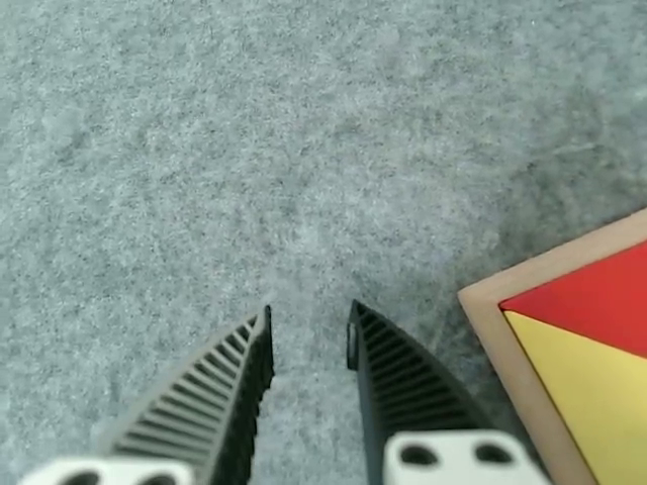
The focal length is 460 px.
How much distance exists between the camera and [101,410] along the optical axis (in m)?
0.18

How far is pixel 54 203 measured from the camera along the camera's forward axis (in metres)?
0.21

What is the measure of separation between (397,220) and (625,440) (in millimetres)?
99

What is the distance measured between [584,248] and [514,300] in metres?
0.03

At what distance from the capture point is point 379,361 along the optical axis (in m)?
0.10

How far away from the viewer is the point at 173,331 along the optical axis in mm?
183

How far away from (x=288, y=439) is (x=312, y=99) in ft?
0.45

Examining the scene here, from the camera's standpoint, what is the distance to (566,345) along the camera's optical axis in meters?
0.15

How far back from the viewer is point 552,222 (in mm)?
160

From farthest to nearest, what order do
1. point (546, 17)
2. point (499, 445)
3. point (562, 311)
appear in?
1. point (546, 17)
2. point (562, 311)
3. point (499, 445)

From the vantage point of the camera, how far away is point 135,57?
0.22 m

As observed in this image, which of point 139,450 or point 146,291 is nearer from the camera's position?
point 139,450

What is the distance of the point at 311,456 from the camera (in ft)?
0.52

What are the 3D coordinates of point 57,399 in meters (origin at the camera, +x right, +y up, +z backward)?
(-0.109, -0.061, -0.187)

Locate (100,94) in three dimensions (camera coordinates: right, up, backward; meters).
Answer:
(-0.108, 0.076, -0.221)

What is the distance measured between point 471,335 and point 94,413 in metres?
0.15

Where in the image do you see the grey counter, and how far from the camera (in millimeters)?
[303, 121], 193 millimeters

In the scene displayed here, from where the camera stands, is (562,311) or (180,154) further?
(180,154)
